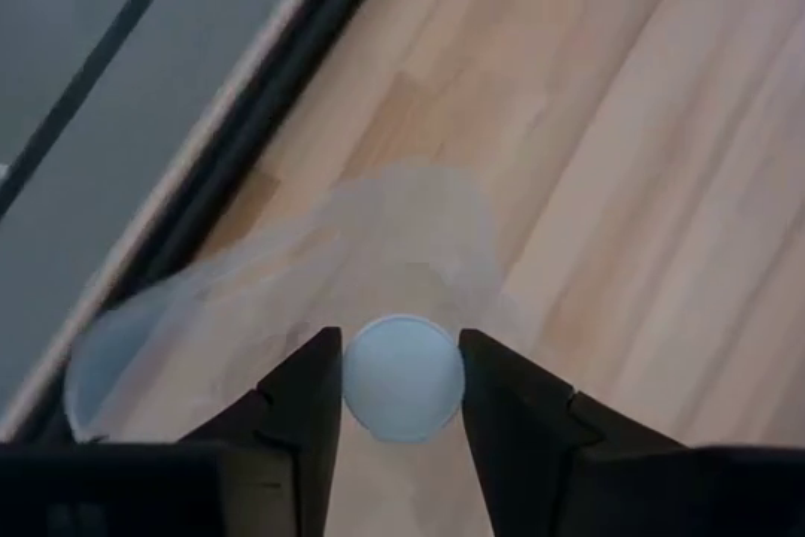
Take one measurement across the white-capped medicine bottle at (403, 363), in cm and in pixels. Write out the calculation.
Actual span ≈ 2.6 cm
Opposite edges: (403, 315), (403, 442)
Apparent span = 442 - 315 = 127 px
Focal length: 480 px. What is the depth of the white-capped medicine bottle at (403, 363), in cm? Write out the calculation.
Distance = focal length · actual span / apparent span = 480 · 2.6 / 127 = 9.8 cm
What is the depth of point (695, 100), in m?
0.217
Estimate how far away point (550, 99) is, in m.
0.227
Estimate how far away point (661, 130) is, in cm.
21.7
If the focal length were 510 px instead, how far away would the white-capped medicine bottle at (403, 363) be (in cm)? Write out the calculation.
Distance = focal length · actual span / apparent span = 510 · 2.6 / 127 = 10.4 cm
